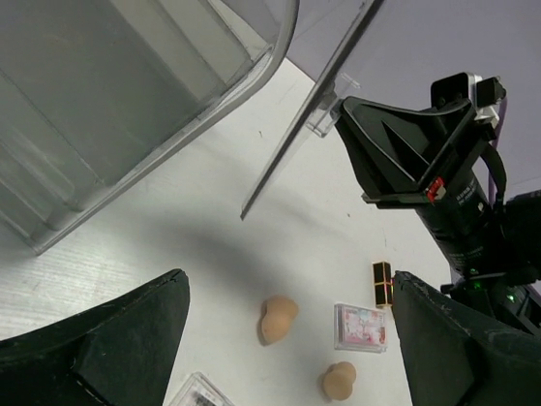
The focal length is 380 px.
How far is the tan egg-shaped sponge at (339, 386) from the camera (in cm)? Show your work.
Real size ≈ 4.6 cm
Edges: (339, 363), (339, 400)
Apparent size = 400 − 363 = 37 px
Depth = focal length × real size / apparent size = 380 × 4.6 / 37 = 47.2 cm
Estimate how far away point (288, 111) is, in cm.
58.9
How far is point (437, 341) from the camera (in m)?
0.097
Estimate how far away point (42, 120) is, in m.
0.196
